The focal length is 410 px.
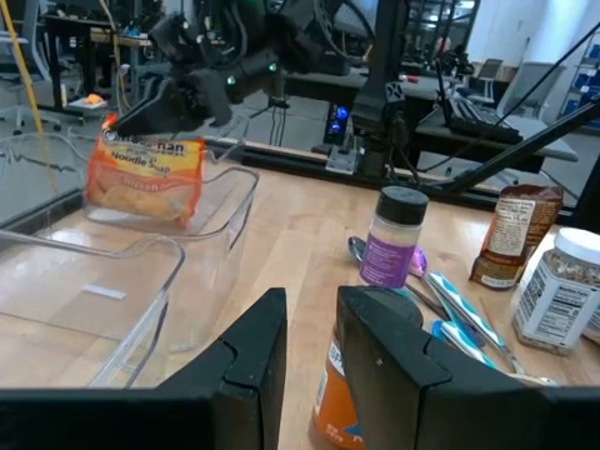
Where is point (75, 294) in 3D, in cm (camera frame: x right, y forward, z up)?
(-20.0, 34.5, -6.2)

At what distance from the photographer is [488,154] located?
38.93 inches

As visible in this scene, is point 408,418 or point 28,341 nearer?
point 408,418

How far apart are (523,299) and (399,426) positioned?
38.1 cm

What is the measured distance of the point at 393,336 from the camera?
0.08 metres

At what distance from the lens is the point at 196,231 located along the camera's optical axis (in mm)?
485

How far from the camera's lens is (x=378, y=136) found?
71.8cm

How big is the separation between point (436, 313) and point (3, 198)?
447 millimetres

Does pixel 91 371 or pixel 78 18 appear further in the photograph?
pixel 78 18

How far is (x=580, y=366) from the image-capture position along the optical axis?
14.47 inches

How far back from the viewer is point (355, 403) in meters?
0.09

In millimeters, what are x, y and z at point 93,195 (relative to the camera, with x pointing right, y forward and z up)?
(-233, 438, 33)

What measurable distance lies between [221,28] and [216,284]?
28.5cm

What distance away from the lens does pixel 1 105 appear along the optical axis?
13.343 feet

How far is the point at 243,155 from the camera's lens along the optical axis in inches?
30.29

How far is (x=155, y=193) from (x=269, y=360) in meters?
0.39
